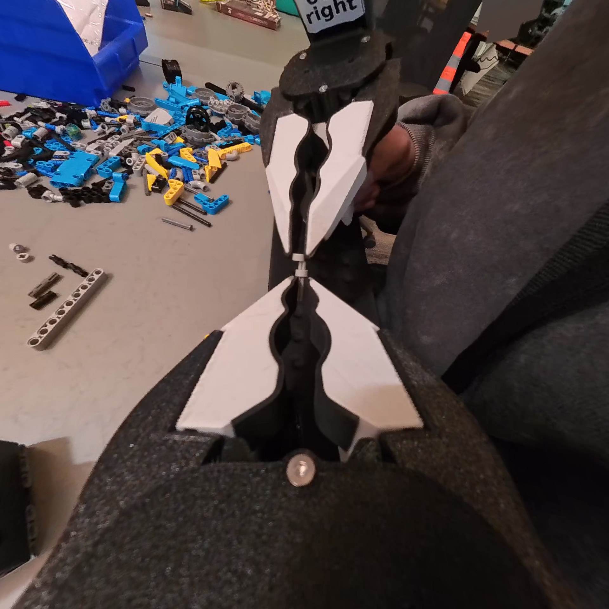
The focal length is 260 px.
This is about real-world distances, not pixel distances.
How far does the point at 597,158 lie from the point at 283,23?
1178 mm

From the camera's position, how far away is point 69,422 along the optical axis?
156mm

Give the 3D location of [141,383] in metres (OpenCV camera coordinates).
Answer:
(-0.112, 0.054, 0.176)

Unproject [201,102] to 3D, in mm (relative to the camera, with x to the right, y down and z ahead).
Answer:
(-160, -315, 399)

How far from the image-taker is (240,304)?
225mm

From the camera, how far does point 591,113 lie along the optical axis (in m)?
0.09

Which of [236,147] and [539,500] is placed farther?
[236,147]

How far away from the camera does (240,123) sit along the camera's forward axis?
39.3 centimetres

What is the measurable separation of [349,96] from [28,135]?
0.36 m

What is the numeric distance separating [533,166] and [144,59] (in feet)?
2.14

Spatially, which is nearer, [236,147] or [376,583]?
[376,583]

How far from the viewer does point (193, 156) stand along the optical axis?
12.54 inches

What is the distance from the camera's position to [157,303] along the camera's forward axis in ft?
0.69

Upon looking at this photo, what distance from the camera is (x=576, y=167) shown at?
0.10 meters

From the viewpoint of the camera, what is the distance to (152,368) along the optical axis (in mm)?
182

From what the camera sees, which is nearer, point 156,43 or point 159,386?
point 159,386

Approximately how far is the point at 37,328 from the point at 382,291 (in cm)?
27.5

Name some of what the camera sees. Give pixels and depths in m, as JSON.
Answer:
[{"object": "blue bin", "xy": [66, 49], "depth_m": 0.290}, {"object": "small light-grey bushing", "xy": [301, 272], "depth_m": 0.146}, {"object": "long grey holed beam", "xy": [67, 310], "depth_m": 0.185}]
